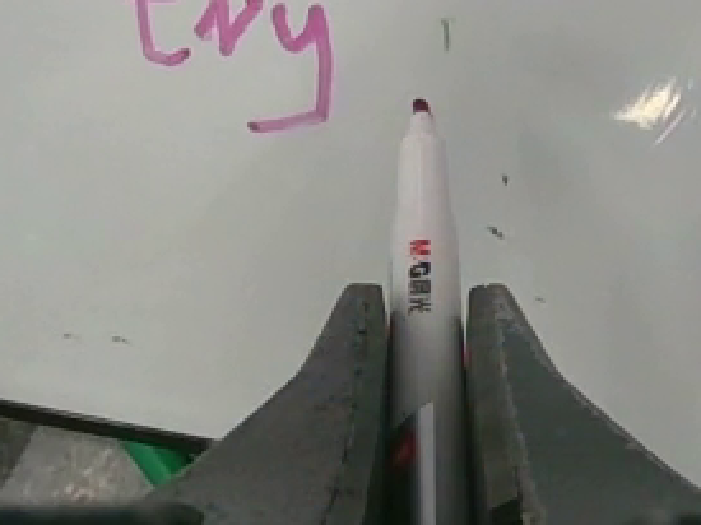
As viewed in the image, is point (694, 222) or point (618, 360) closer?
point (694, 222)

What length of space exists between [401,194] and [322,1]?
0.072 metres

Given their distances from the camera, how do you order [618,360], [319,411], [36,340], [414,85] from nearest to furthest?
1. [319,411]
2. [414,85]
3. [618,360]
4. [36,340]

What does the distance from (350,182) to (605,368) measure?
0.248 ft

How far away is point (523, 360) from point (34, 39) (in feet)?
0.543

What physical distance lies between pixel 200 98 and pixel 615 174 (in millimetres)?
92

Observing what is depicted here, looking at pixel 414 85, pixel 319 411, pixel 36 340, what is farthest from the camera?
pixel 36 340

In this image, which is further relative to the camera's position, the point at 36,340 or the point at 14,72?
the point at 36,340

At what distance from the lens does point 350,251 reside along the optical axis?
256mm

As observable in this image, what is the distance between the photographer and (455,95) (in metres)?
0.230

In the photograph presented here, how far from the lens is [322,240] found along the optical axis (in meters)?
0.256

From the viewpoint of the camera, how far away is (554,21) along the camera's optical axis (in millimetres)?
217

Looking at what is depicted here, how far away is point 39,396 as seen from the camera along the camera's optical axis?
0.298 meters

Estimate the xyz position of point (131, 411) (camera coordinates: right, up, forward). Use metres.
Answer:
(-0.056, -0.038, 0.294)

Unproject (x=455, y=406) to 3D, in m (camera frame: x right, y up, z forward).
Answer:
(0.012, -0.016, 0.122)

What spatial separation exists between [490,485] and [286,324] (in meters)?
0.182

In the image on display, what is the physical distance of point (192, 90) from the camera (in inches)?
9.51

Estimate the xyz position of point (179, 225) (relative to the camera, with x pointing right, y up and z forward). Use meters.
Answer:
(-0.039, 0.009, 0.261)

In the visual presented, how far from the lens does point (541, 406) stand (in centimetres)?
10.0

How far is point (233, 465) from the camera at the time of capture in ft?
0.292

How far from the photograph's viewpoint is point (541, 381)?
0.108m

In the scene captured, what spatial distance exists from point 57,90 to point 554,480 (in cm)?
19.1

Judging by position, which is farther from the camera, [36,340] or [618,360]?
[36,340]
